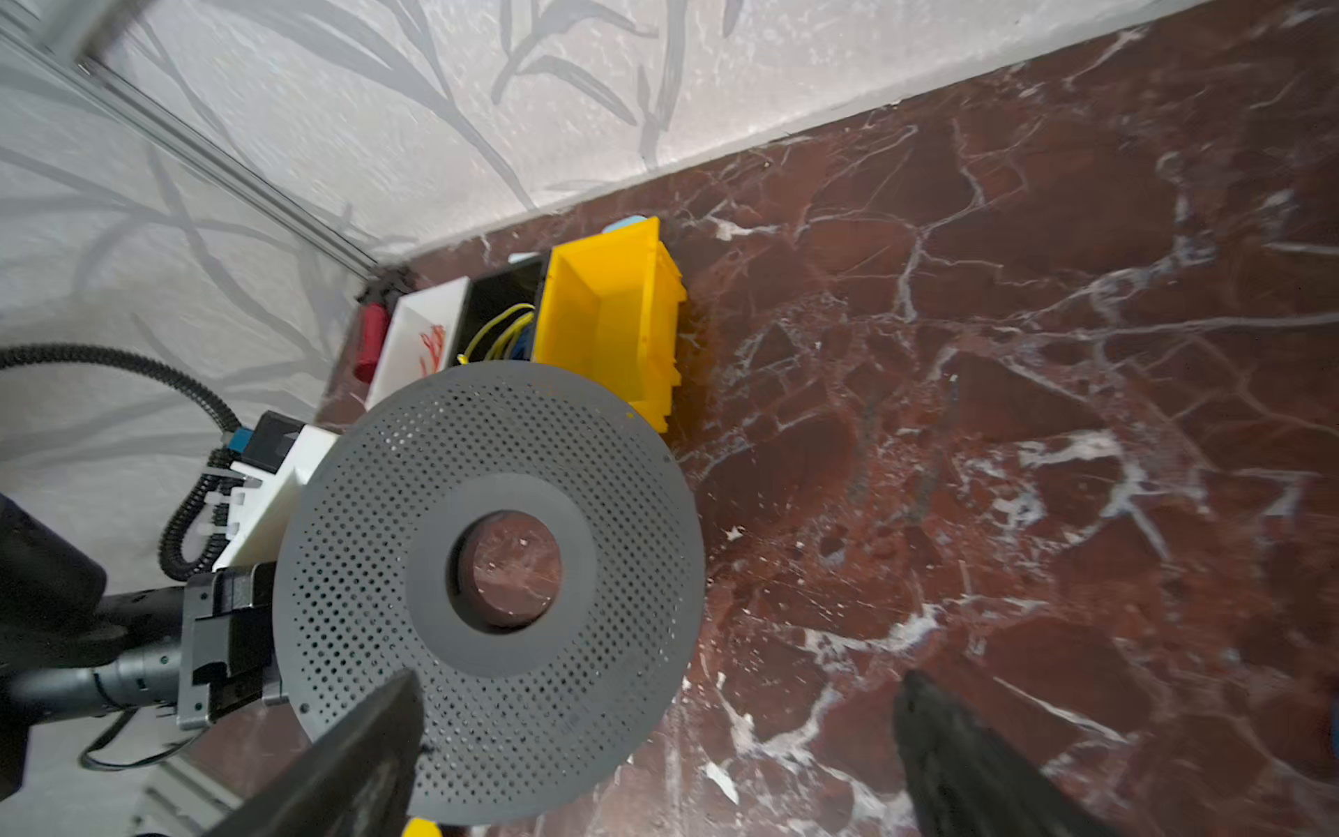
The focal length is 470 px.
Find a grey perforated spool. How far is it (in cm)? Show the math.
Pixel: (546, 699)
Edges: (325, 459), (660, 718)
Span in pixels = √((660 − 325)² + (718 − 459)²) = 423 px
True span ≈ 19.5 cm
Distance from the camera = focal length × true span ÷ span in pixels = 470 × 19.5 ÷ 423 = 21.7 cm
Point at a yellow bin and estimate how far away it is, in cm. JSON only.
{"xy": [607, 326], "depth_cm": 51.9}
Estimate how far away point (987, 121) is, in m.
0.404
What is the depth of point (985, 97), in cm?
41.2
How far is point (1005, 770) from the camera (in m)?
0.066
